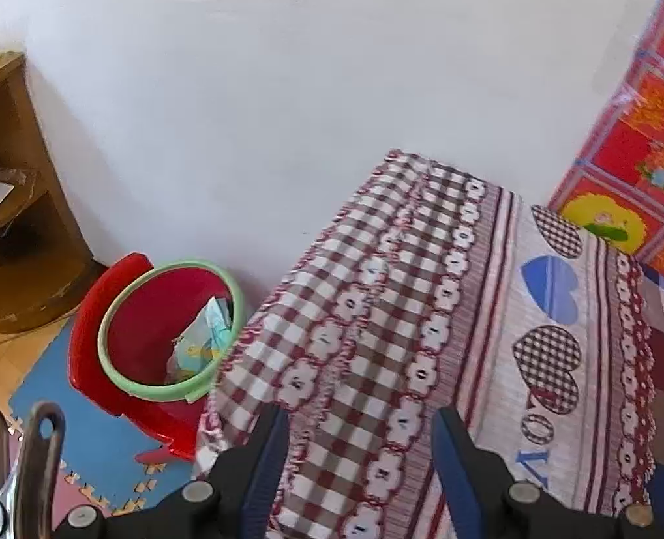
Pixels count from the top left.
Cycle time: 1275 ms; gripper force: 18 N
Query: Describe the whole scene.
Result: A surface covered with a checked, heart-patterned cloth stands against a plain white wall. To its left, a bin with a light green rim sits by a red plastic seat on a blue foam mat, near a brown wooden shelf. Dark gripper fingers reach in from the bottom edge, and a colourful patterned covering hangs at the upper right.
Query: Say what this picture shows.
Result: It shows a room corner with a cloth-covered surface, a green-rimmed bin, a red plastic seat and a wooden shelf, seen from above a gripper.
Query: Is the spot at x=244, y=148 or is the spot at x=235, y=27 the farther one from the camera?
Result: spot at x=244, y=148
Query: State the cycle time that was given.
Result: The cycle time is 1275 ms.
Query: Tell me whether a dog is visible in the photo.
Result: No, there is no dog in the photo.
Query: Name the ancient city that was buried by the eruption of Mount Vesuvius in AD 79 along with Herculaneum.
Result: The city was Pompeii.
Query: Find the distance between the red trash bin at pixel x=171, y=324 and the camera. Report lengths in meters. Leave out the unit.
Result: 0.733
